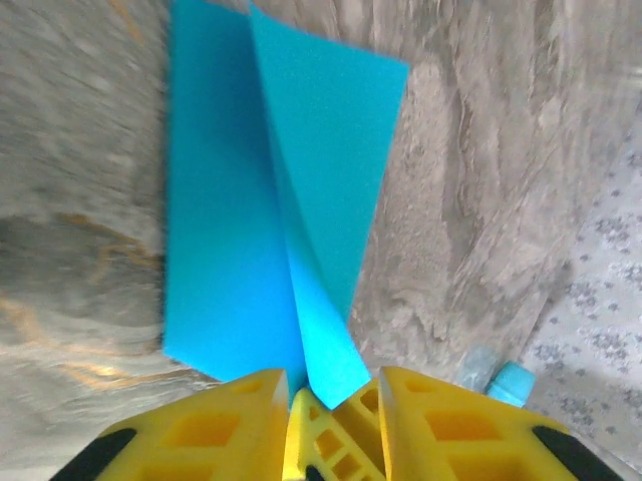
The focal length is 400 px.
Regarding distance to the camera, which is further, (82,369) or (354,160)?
(354,160)

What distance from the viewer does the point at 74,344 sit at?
0.352ft

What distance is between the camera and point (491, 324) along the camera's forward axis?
41.3 cm

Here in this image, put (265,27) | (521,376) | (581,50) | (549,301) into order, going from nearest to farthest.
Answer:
1. (265,27)
2. (581,50)
3. (521,376)
4. (549,301)

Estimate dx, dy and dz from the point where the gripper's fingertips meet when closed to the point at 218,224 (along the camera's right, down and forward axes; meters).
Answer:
(-0.035, -0.040, 0.032)

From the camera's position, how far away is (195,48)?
10.0 cm

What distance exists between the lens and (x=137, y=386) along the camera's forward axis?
4.99 inches

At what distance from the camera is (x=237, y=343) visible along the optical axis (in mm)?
149

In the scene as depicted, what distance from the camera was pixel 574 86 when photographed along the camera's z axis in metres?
0.327

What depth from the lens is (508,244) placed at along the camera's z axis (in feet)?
1.160

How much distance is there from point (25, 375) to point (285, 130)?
100 millimetres

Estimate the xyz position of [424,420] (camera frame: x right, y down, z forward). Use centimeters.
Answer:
(1.7, 3.0, 6.5)

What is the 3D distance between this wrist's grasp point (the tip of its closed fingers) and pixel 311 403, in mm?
93

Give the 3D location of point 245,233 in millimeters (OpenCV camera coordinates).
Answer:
(-27, -2, 133)

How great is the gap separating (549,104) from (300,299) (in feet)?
0.856

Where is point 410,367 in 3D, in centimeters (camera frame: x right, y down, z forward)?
(6.4, 9.5, 29.5)

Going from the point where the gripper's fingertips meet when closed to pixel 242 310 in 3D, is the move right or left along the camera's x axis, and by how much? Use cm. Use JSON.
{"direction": "left", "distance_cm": 3.2}

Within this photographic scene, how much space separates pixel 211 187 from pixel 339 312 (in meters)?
0.096

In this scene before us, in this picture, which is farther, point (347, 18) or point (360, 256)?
point (360, 256)

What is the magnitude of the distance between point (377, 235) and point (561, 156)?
278 mm

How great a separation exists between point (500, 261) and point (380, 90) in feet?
0.838

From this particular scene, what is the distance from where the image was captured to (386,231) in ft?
0.657

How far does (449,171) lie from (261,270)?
13.4 centimetres

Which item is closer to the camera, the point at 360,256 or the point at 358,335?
the point at 360,256

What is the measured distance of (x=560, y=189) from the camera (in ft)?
1.364

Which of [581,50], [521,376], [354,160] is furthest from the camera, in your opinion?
[521,376]

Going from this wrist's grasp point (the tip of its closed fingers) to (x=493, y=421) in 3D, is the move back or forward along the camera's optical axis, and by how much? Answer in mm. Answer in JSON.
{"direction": "back", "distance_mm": 28}
